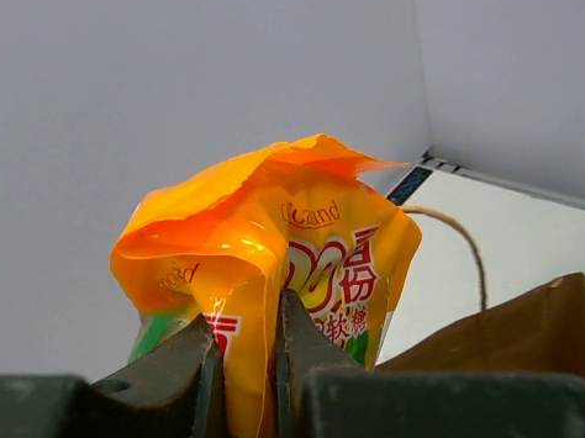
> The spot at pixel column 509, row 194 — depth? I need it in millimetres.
718 mm.
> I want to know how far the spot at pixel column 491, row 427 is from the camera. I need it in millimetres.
32 mm.
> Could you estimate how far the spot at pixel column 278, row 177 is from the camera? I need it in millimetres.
133 mm.
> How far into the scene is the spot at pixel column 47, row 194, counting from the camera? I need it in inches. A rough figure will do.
17 in.
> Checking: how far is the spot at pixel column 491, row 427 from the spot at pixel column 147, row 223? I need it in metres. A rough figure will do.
0.09 m.
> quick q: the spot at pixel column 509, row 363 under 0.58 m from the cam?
Yep.
